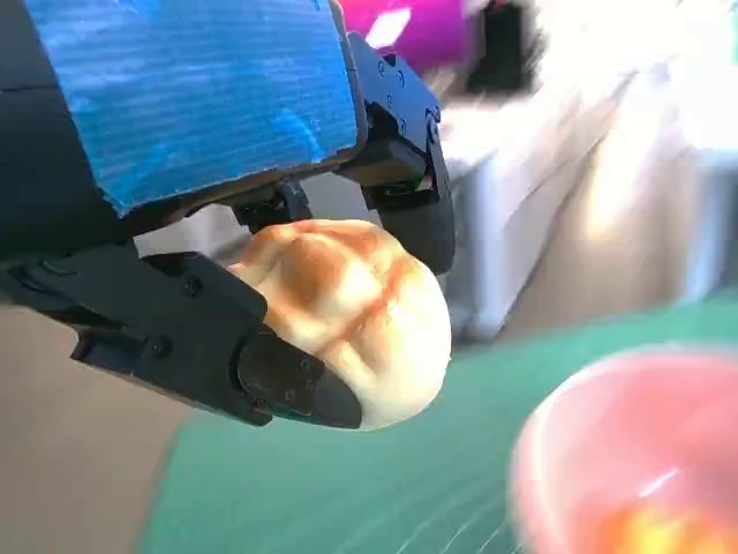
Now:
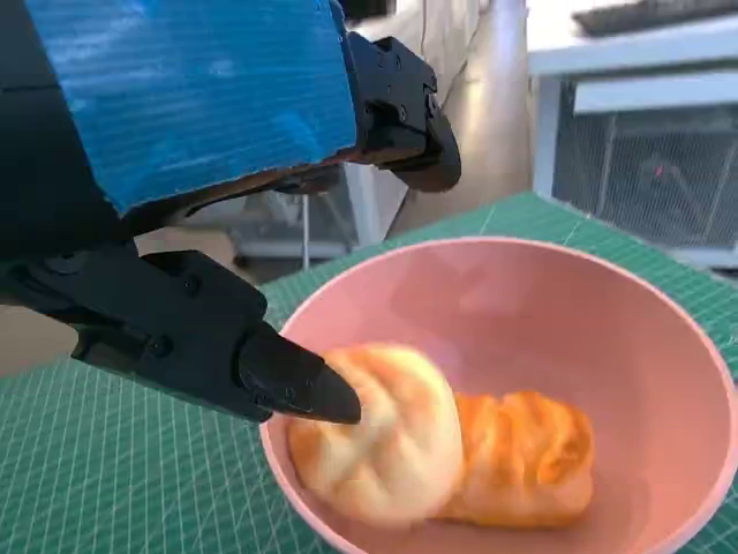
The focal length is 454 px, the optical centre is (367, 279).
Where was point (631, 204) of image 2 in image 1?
out of view
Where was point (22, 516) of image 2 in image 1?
out of view
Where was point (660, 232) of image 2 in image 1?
out of view
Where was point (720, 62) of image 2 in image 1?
out of view
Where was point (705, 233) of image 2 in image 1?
out of view
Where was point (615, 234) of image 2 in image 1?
out of view
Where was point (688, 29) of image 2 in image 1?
out of view
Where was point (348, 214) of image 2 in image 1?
[473, 288]
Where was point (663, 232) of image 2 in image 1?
out of view
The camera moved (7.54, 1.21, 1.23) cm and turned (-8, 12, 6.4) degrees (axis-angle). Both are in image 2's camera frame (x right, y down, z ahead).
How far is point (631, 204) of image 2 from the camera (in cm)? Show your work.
In image 1: out of view, so can't triangulate
Depth ≈ 105.5 cm
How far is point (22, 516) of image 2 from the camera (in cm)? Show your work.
In image 1: out of view, so can't triangulate
Depth ≈ 27.4 cm
